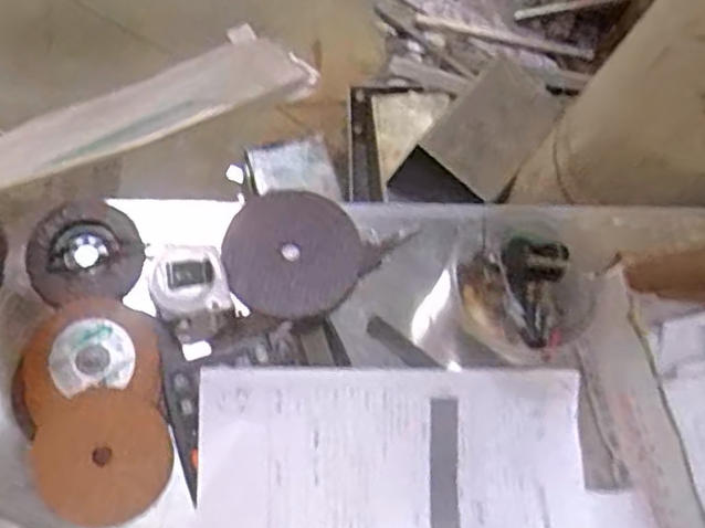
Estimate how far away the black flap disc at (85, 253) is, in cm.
61.7
